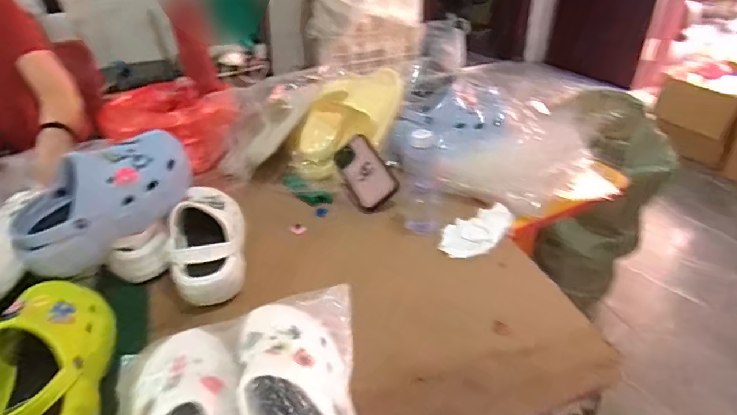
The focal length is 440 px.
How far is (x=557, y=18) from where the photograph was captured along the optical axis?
8.251 ft

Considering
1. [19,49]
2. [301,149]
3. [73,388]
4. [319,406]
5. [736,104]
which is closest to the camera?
[319,406]

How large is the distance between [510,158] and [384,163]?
23.6cm

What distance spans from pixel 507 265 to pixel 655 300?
0.899 meters

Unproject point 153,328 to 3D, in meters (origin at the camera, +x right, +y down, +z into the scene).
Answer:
(-0.302, 0.170, 0.627)

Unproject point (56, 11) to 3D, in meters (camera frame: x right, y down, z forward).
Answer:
(-1.460, -0.916, 2.084)

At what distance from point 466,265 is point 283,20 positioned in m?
1.897

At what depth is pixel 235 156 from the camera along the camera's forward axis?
0.932m

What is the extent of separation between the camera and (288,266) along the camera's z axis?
0.707 m

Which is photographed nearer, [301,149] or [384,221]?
[384,221]

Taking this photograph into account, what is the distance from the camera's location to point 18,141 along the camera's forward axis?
1.110 meters

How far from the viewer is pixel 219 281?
617mm

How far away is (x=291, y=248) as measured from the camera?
73.6 cm

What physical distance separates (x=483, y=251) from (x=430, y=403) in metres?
0.263

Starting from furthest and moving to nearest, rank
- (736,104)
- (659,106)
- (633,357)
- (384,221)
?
(659,106) → (736,104) → (633,357) → (384,221)

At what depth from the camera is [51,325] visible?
1.662ft

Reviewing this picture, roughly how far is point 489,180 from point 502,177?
0.093 ft

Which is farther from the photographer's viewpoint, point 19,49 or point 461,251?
point 19,49

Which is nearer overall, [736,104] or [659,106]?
[736,104]

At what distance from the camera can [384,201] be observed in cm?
79.1

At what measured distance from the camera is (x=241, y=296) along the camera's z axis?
2.191 feet

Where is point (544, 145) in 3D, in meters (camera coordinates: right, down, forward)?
(0.335, -0.117, 0.846)

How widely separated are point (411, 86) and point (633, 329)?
0.945 metres
